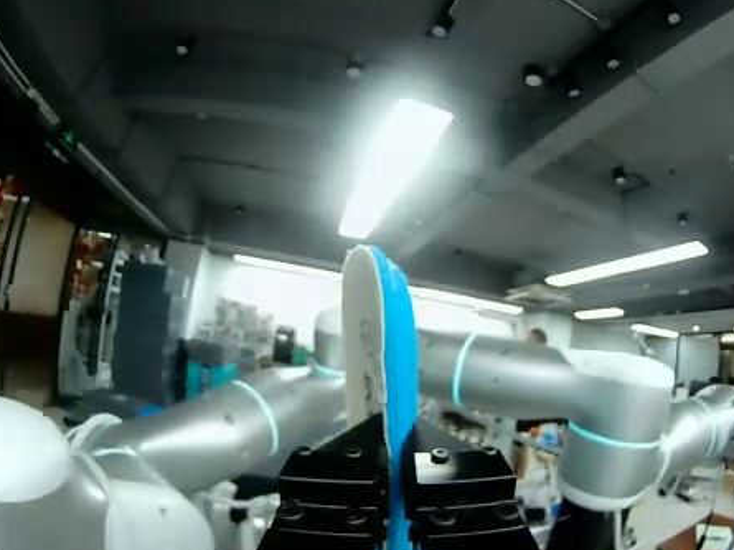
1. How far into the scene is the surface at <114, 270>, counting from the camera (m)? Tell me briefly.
Roughly 3.75 metres from the viewpoint.
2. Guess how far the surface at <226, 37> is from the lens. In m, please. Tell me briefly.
Estimated at 1.90 metres.
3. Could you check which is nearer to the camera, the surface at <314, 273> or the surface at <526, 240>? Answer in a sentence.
It's the surface at <526, 240>.
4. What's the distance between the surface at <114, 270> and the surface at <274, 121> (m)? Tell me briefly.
About 3.14 metres.
